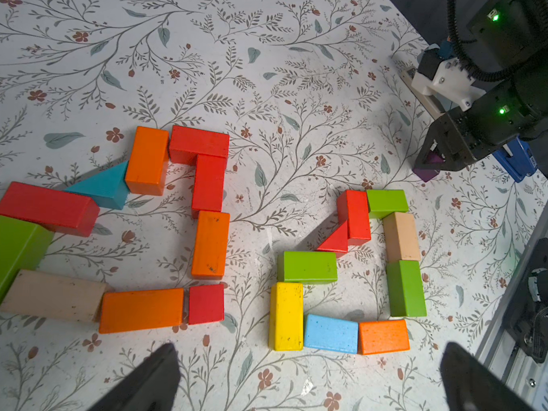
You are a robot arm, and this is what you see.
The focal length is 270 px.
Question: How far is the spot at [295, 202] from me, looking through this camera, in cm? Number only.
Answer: 33.8

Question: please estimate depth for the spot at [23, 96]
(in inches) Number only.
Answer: 12.3

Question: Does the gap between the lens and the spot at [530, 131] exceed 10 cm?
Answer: yes

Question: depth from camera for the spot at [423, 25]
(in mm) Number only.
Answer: 591

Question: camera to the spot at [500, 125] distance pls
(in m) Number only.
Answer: 0.271

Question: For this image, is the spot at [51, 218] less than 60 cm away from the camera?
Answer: yes

